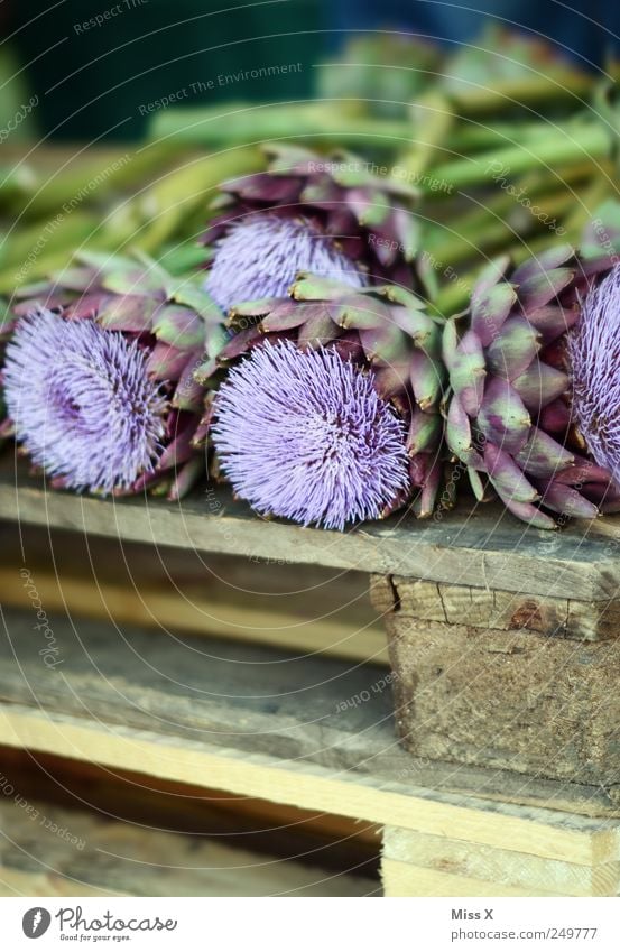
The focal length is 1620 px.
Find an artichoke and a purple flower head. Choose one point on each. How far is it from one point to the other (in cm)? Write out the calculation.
Artichoke: pixel (330, 407), depth ≈ 76.5 cm
Purple flower head: pixel (308, 437), depth ≈ 76.8 cm
Offset in the image plane ≈ 1.7 cm
Depth offset = 76.8 - 76.5 = 0.3 cm
Total distance = sqrt(offset in the image plane^2 + depth offset^2) = sqrt(1.7^2 + 0.3^2) = 1.7 cm
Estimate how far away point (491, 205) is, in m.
1.033
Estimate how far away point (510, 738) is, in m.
0.787
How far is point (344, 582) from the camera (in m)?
1.013
